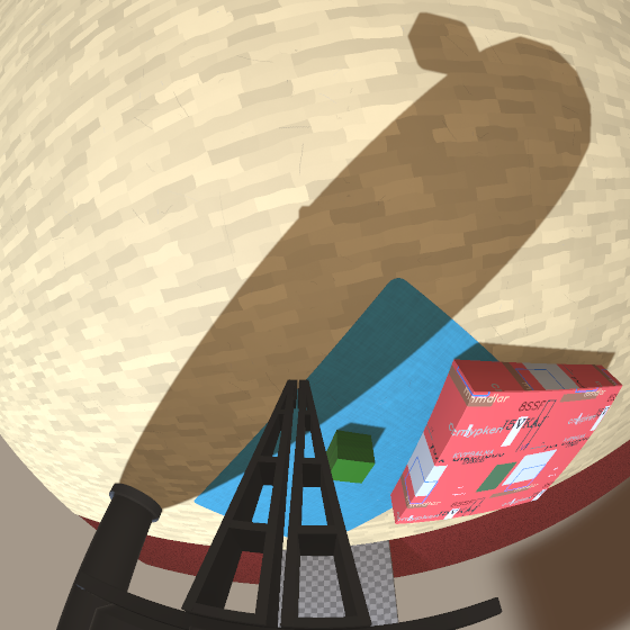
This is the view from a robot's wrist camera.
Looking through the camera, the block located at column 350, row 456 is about 22.0 centimetres away.
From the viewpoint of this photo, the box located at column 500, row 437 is 19.5 centimetres away.
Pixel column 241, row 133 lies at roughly 15.0 centimetres from the camera.
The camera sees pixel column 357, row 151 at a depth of 15.4 centimetres.
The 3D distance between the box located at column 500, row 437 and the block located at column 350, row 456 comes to 12.8 centimetres.
